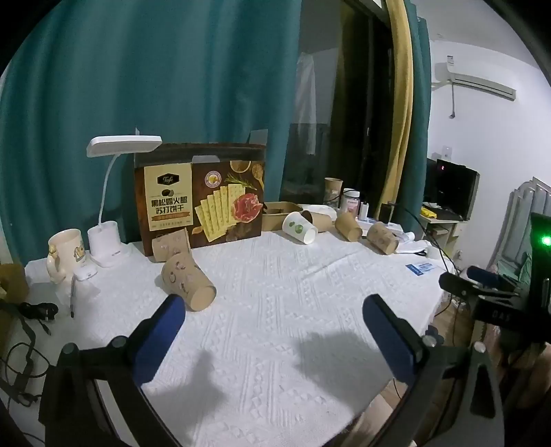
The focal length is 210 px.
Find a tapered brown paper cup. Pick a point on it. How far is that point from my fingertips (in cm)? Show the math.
Where the fingertips would meet: pixel (272, 289), depth ≈ 13.1 cm
Tapered brown paper cup: pixel (347, 225), depth ≈ 61.6 cm
Ahead = object depth − fingertip depth = 61.6 − 13.1 = 48.5 cm
Right of the fingertips ≈ 22.7 cm
Down from the fingertips ≈ -6.1 cm
Total distance = √(ahead² + right² + down²) = √(48.5² + 22.7² + (-6.1)²) = 53.9 cm
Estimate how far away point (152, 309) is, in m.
0.30
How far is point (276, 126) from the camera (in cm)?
58.1
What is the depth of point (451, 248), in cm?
144.6
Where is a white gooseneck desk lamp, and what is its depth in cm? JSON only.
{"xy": [107, 252], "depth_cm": 39.7}
